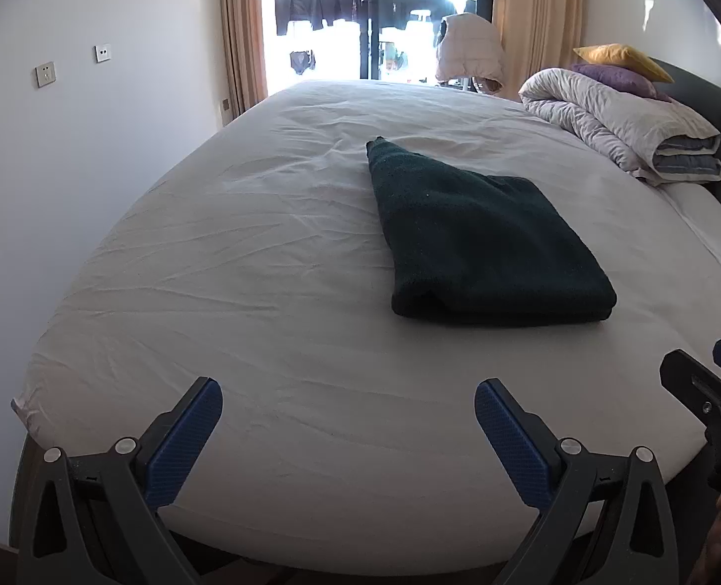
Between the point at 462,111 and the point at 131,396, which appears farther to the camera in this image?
the point at 462,111

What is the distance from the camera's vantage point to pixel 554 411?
0.595ft

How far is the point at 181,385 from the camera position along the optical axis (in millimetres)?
181

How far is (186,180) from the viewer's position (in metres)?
0.378

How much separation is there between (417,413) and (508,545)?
10.7 cm

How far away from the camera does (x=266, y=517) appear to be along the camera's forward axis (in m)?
0.132

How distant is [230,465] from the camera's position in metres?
0.150

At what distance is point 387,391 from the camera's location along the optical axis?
19.1 cm

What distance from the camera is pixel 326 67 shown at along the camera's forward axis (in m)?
2.376

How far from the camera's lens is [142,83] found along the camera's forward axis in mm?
807

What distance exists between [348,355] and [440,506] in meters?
0.116

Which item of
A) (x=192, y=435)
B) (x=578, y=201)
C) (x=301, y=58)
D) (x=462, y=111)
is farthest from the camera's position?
(x=301, y=58)

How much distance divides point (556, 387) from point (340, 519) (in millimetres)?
179

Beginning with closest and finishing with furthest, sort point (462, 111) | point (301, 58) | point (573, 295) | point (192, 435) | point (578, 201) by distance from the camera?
1. point (192, 435)
2. point (573, 295)
3. point (578, 201)
4. point (462, 111)
5. point (301, 58)

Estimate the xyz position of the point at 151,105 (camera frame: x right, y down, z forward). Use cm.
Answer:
(-87.7, -81.1, 91.9)

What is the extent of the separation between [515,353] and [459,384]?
58 mm

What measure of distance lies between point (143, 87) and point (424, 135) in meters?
1.168

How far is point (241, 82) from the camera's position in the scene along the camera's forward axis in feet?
4.868

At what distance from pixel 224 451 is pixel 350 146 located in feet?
1.525

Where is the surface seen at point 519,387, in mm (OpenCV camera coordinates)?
(114, 67, 196)

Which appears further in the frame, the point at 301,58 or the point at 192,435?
the point at 301,58

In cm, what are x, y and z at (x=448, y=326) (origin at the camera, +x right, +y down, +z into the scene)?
(6.7, 2.5, 22.8)

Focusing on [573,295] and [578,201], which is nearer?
[573,295]
